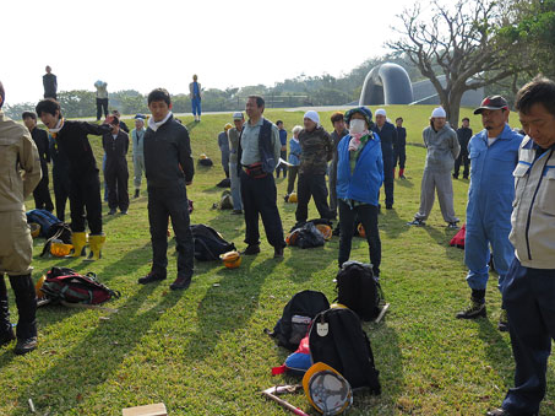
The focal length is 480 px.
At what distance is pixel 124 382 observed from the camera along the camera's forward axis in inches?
155

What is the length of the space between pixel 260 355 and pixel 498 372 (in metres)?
2.05

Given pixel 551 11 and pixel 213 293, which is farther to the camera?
pixel 551 11

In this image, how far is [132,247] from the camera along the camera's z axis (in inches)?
340

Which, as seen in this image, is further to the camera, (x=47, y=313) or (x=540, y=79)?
(x=47, y=313)

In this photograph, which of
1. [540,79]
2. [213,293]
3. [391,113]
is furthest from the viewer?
[391,113]

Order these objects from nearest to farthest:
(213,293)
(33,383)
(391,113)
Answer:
(33,383) < (213,293) < (391,113)

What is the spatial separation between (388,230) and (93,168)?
18.6 feet

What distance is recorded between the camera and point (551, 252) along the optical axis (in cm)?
292

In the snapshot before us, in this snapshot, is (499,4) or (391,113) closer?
(499,4)

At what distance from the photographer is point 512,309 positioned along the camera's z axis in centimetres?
322

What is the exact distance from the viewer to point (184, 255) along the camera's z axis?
251 inches

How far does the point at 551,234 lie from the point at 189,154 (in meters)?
4.38

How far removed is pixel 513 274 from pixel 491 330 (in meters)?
1.81

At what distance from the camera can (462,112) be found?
5054cm

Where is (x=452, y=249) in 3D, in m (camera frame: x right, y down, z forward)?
(2.98, 0.71, 8.08)

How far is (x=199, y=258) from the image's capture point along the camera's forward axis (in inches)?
299

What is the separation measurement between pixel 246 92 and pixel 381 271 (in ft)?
223

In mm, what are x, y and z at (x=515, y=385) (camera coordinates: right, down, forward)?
(1730, 1292, 3407)

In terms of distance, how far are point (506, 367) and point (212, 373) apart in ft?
8.24

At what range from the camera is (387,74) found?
5839cm

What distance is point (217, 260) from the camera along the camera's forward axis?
24.9ft

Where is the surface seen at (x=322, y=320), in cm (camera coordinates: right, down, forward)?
(37, 92, 388)
